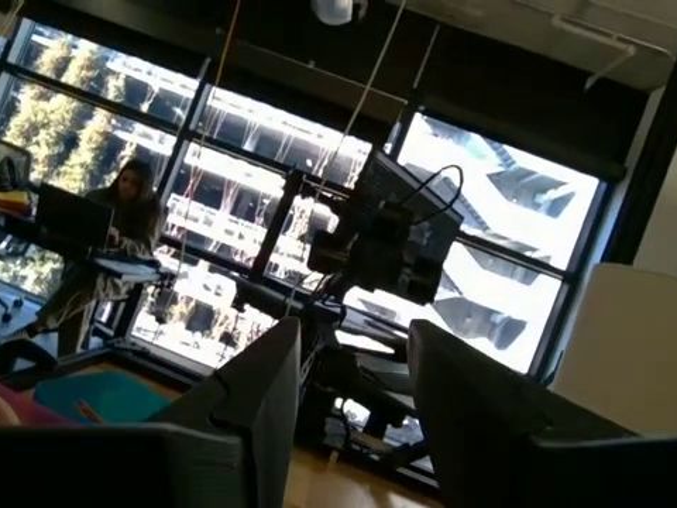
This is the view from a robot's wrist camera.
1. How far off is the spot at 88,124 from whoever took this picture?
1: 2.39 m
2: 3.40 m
2: 3.40 m
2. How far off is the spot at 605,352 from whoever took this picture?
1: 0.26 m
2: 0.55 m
2: 0.55 m
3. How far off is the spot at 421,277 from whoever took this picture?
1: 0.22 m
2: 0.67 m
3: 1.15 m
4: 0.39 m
2: 0.67 m
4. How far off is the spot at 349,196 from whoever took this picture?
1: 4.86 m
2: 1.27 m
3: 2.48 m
2: 1.27 m
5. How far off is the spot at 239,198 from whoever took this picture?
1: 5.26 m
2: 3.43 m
2: 3.43 m
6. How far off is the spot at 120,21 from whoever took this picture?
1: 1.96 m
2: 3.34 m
2: 3.34 m
